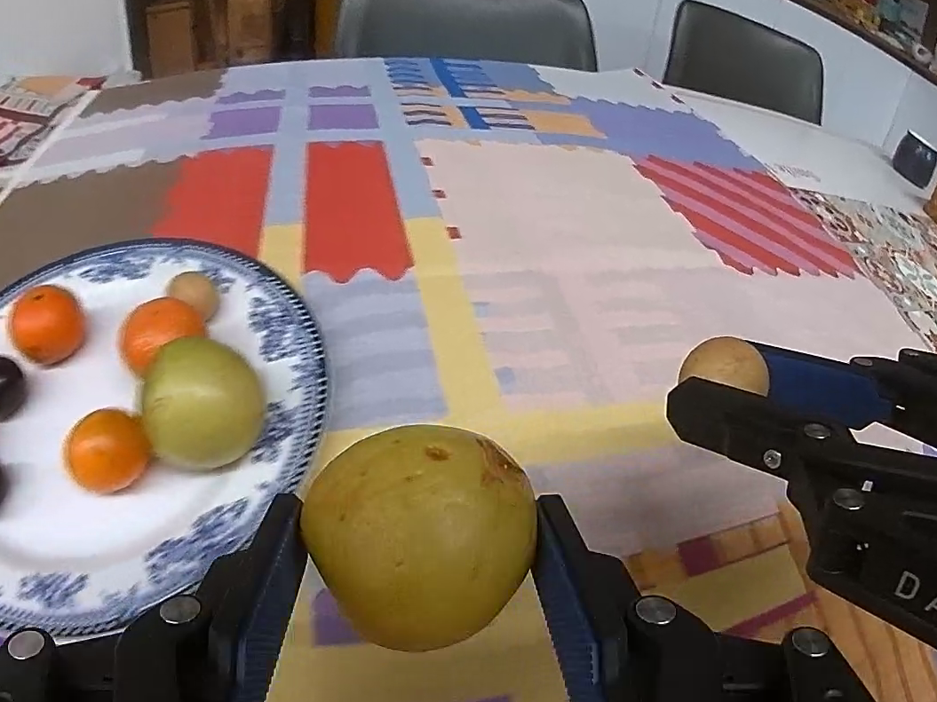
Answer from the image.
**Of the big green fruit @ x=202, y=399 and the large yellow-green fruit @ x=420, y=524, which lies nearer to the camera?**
The large yellow-green fruit

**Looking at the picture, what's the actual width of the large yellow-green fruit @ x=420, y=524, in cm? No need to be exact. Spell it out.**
Four centimetres

